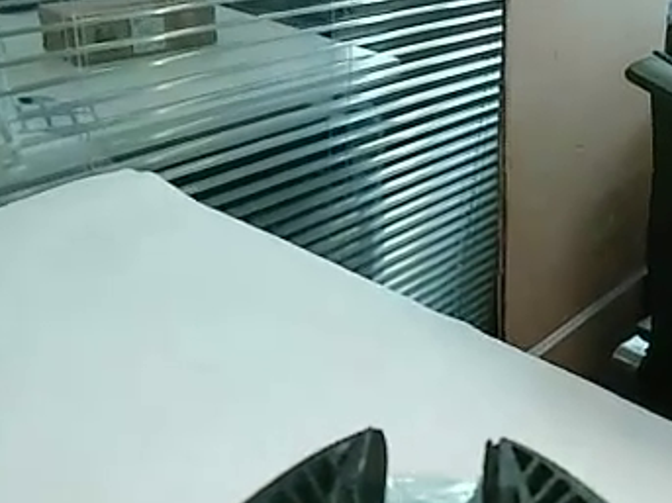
**Tell me how far into the scene the point at 320,431 sits, measured from the camera. A rough figure will do.**
I'd say 50 centimeters.

**Tell me how far into the scene the point at 61,200 sits, measured from the camera. A rough figure will do.**
I'd say 74 centimeters.

**Tell me how far into the scene the point at 134,386 sits, measured from the camera. A rough figure will do.**
I'd say 54 centimeters.

**Tell me how far into the scene the point at 529,413 sits, measured from the camera. A rough figure will do.**
I'd say 52 centimeters.

**Tell me how far into the scene the point at 255,396 sits, measured from the camera. A rough figure will do.**
I'd say 53 centimeters.

